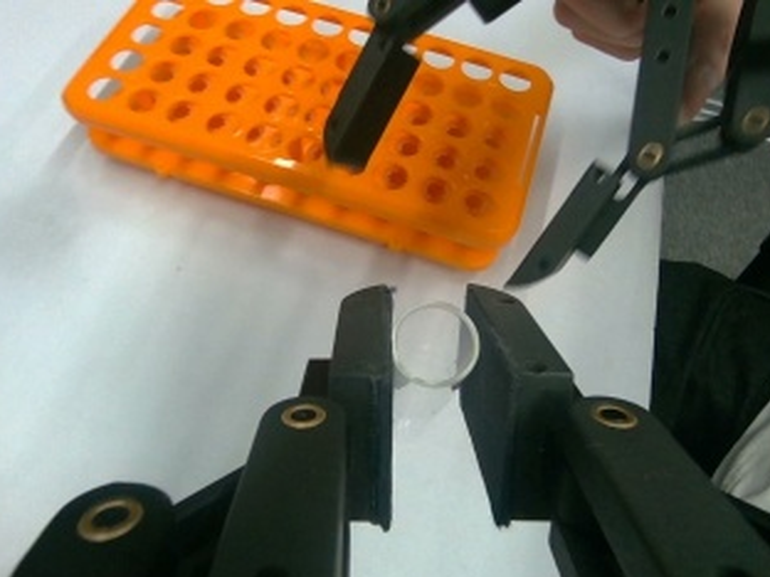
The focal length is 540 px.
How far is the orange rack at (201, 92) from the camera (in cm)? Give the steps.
Actual span ≈ 23.7 cm
Opposite edges: (100, 49), (528, 176)
Span in pixels = sqrt((528 - 100)^2 + (176 - 49)^2) = 446 px
Distance = focal length * actual span / span in pixels = 540 * 23.7 / 446 = 28.7 cm
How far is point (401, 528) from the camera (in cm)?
24.1
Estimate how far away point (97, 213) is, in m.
0.299
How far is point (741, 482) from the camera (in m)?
0.344
